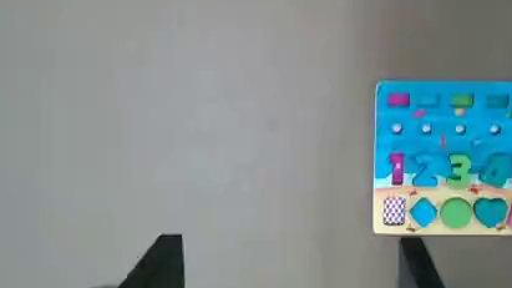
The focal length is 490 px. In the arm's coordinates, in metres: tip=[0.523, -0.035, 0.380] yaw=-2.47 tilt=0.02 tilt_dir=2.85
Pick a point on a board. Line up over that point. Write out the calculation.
Board: at (478, 157)
Spot straight below the gripper: (313, 92)
Gap right in the picture ≈ 0.185 m
Gap up in the picture ≈ -0.076 m
Picture right, in the arm's axes = (cos(yaw), sin(yaw)) = (cos(-2.47), sin(-2.47)) = (-0.783, -0.622)
Picture up, in the arm's axes = (-sin(yaw), cos(yaw)) = (0.622, -0.783)
Move = gap right × picture right + gap up × picture up = 0.185 × (-0.783, -0.622) + (-0.076) × (0.622, -0.783) = (-0.192, -0.056) m
Target = tip + move = (0.523, -0.035) + (-0.192, -0.056) = (0.331, -0.091) m
Length of the move = √((-0.192)² + (-0.056)²) = 0.200 m
Already lined up (within 0.02 m)? 0.200 ≥ 0.02, so no
